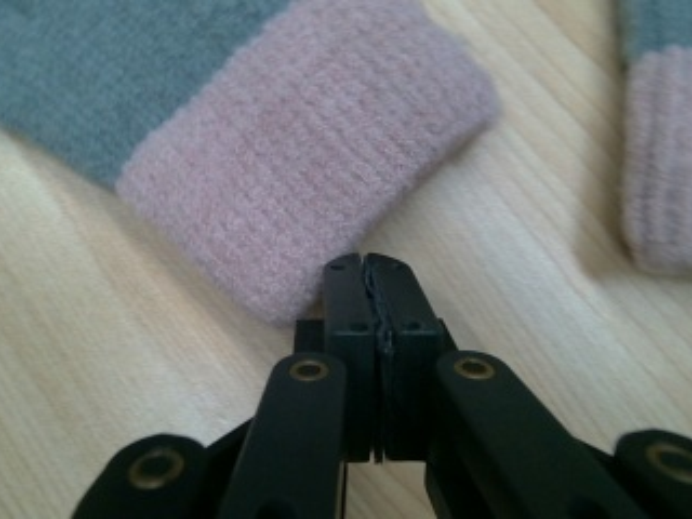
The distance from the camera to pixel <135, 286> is 112 mm.
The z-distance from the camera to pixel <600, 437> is 116 mm.
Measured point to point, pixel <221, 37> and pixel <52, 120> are 46 mm apart.
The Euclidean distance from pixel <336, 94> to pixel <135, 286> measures 67 mm.
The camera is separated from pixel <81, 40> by 113 mm.
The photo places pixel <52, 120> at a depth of 110 mm.
